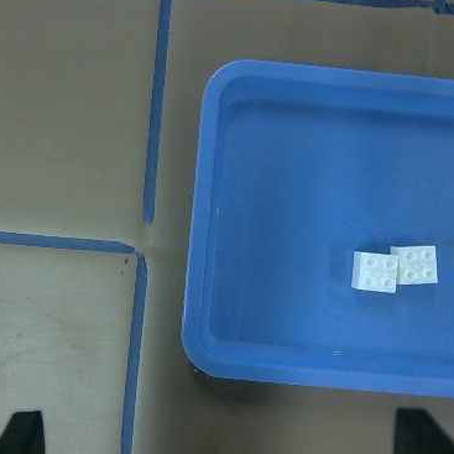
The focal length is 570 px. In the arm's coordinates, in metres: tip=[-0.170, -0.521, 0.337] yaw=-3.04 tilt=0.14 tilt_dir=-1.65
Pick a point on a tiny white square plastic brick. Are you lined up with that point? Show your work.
Tiny white square plastic brick: at (374, 269)
Going straight down, the gripper lands at: (184, 291)
Offset right in the image ≈ 0.162 m
Offset up in the image ≈ 0.015 m
Image right, in the arm's axes = (cos(yaw), sin(yaw)) = (cos(-3.04), sin(-3.04)) = (-0.995, -0.101)
Image up, in the arm's axes = (-sin(yaw), cos(yaw)) = (0.101, -0.995)
Move = offset right × image right + offset up × image up = 0.162 × (-0.995, -0.101) + 0.015 × (0.101, -0.995) = (-0.160, -0.031) m
Target = tip + move = (-0.170, -0.521) + (-0.160, -0.031) = (-0.330, -0.552) m
Length of the move = √((-0.160)² + (-0.031)²) = 0.163 m
Lined up (within 0.02 m)? 0.163 ≥ 0.02, so no
